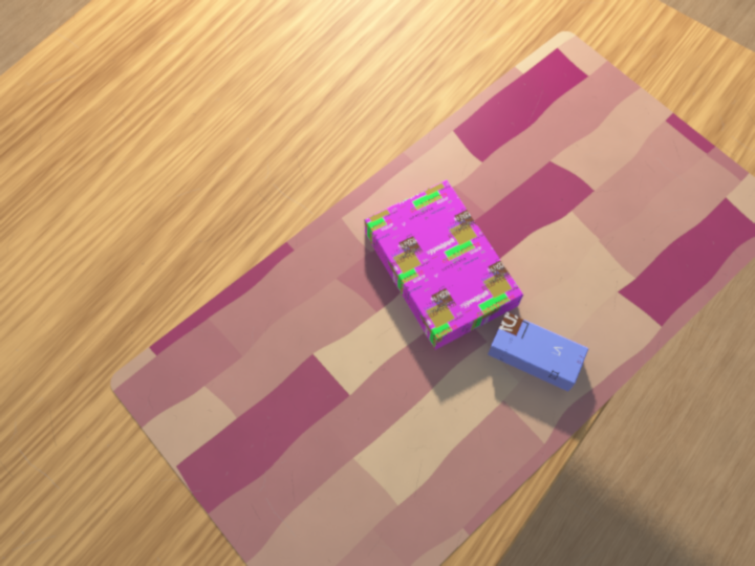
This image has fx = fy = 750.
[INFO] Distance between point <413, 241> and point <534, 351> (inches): 5.1
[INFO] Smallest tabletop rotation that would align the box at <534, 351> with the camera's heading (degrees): 64
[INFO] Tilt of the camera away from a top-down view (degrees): 23
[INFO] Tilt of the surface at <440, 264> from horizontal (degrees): 0
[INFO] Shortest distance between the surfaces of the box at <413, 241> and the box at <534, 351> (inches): 0.2
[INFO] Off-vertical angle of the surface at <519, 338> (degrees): 90
